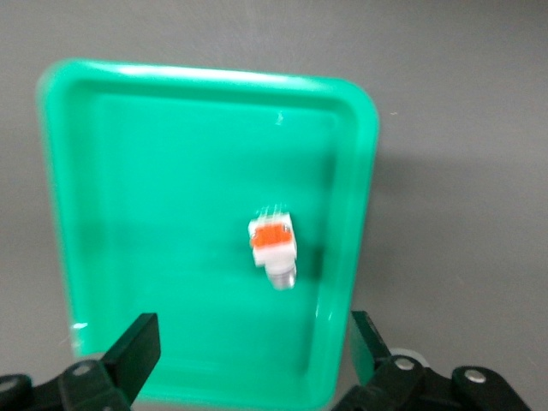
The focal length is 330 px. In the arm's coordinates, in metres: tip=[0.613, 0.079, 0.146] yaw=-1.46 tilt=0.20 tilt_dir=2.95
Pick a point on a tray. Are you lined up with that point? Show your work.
Tray: at (128, 213)
Where the gripper would land: (273, 240)
Gap right in the picture ≈ -0.140 m
Gap up in the picture ≈ 0.017 m
Picture right, in the arm's axes = (cos(yaw), sin(yaw)) = (cos(-1.46), sin(-1.46)) = (0.111, -0.994)
Picture up, in the arm's axes = (-sin(yaw), cos(yaw)) = (0.994, 0.111)
Move = gap right * picture right + gap up * picture up = -0.140 * (0.111, -0.994) + 0.017 * (0.994, 0.111) = (0.001, 0.141) m
Goal = tip + move = (0.613, 0.079) + (0.001, 0.141) = (0.614, 0.220) m
Length of the move = sqrt(0.001^2 + 0.141^2) = 0.141 m
Lined up (within 0.02 m)? 0.141 >= 0.02, so no
